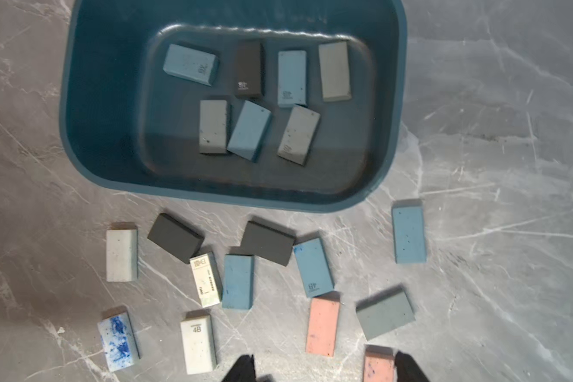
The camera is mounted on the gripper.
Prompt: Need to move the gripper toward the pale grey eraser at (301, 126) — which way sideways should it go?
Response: left

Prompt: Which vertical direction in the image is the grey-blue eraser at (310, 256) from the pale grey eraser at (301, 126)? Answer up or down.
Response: down

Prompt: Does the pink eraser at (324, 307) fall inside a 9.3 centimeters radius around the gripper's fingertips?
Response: no

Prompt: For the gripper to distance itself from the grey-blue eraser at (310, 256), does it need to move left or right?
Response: right

